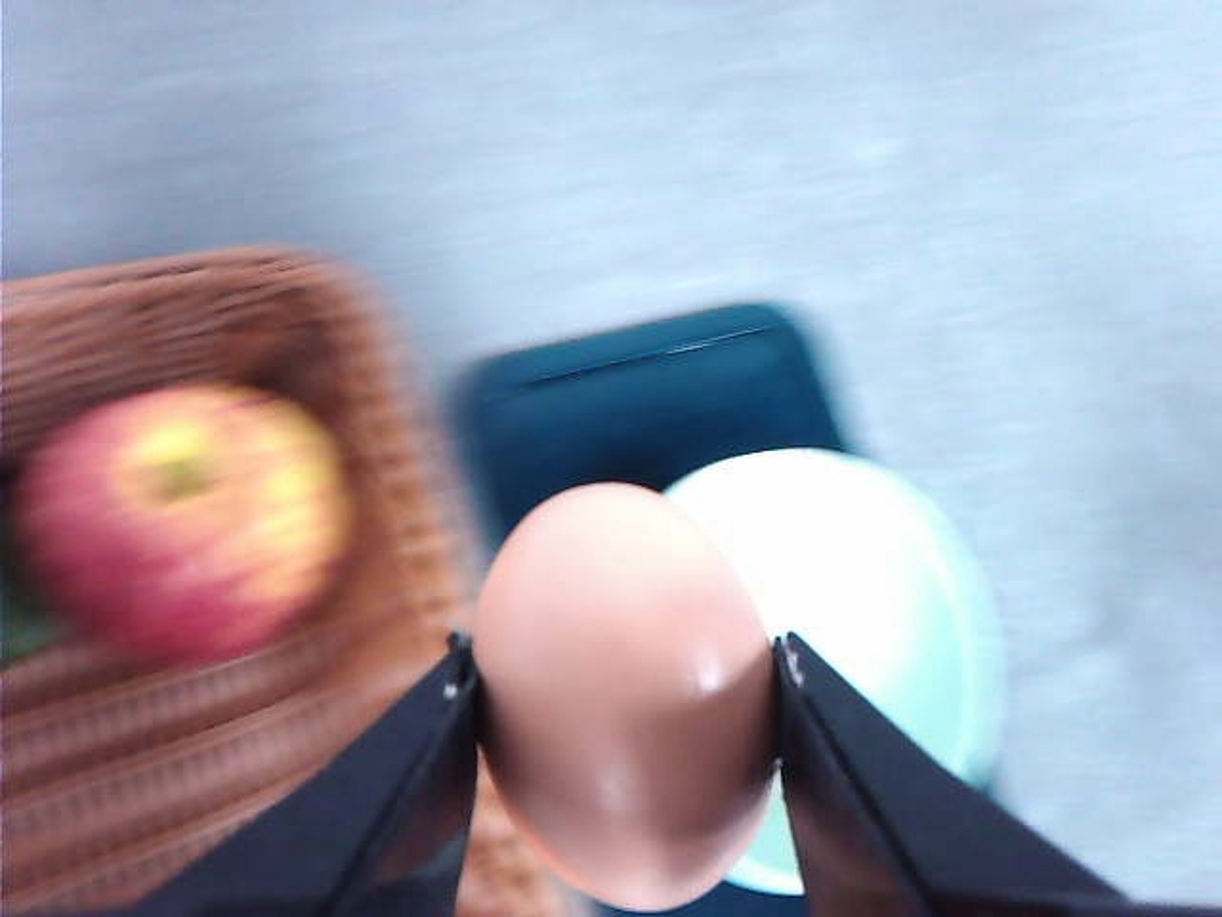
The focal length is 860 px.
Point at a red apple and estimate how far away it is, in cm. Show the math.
Position in the image: (184, 514)
Edges: (152, 393), (219, 658)
Size in pixels = sqrt((219 - 152)**2 + (658 - 393)**2) = 273 px
Physical size ~ 7.2 cm
Depth = focal length * physical size / size in pixels = 860 * 7.2 / 273 = 22.7 cm
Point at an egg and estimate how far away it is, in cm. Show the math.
Position in the image: (625, 660)
Edges: (484, 708), (772, 684)
Size in pixels = sqrt((772 - 484)**2 + (708 - 684)**2) = 289 px
Physical size ~ 3.8 cm
Depth = focal length * physical size / size in pixels = 860 * 3.8 / 289 = 11.3 cm
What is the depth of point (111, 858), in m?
0.244
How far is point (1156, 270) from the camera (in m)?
0.477
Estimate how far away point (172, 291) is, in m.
0.243
